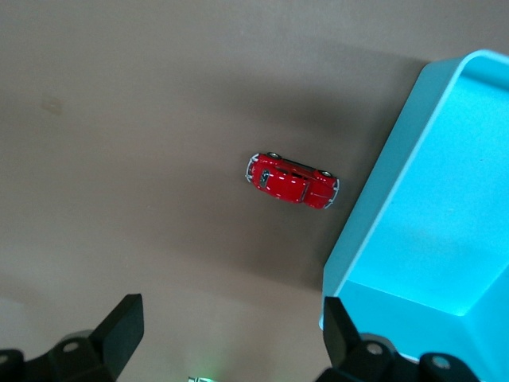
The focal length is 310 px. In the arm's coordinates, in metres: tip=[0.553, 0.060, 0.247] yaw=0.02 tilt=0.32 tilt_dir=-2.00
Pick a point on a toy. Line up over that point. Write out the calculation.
Toy: pixel (289, 181)
Spot straight below the gripper: (271, 170)
Gap right in the image ≈ 0.022 m
Gap up in the image ≈ -0.010 m
Image right, in the arm's axes = (cos(yaw), sin(yaw)) = (cos(0.02), sin(0.02)) = (1.000, 0.020)
Image up, in the arm's axes = (-sin(yaw), cos(yaw)) = (-0.020, 1.000)
Move = gap right * image right + gap up * image up = 0.022 * (1.000, 0.020) + (-0.010) * (-0.020, 1.000) = (0.022, -0.010) m
Goal = tip + move = (0.553, 0.060) + (0.022, -0.010) = (0.575, 0.050) m
Length of the move = sqrt(0.022^2 + (-0.010)^2) = 0.024 m
Lined up before moving (within 0.02 m)? 0.024 >= 0.02, so no
